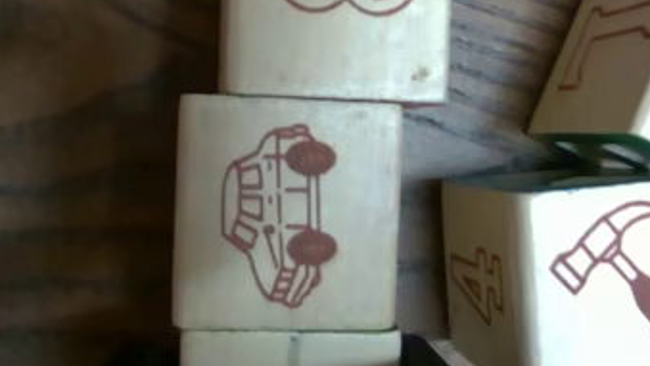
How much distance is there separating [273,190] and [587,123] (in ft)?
0.179

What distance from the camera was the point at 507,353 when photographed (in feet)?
0.321

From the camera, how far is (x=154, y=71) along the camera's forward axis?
108 millimetres

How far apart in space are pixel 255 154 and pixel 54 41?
0.050 metres

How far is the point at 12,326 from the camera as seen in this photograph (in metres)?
0.106

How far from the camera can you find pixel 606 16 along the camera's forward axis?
11.2 cm

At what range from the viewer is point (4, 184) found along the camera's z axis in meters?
0.104

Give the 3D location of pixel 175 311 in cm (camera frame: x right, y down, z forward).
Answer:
(-2.0, 1.7, 8.1)

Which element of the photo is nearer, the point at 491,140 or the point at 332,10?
the point at 332,10

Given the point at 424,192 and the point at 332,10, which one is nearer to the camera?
the point at 332,10

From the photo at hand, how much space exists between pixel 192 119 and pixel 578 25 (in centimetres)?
7.8

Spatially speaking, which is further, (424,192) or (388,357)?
(424,192)

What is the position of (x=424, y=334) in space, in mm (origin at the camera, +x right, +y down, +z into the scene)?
(18, 28, 121)

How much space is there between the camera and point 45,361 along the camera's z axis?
0.352ft

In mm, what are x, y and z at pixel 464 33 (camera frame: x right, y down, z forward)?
(26, -28, 119)

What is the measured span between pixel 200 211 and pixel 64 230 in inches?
1.59

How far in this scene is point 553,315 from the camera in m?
0.093

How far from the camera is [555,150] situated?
0.122 m

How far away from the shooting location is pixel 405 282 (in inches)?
4.70

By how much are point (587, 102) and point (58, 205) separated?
91 mm
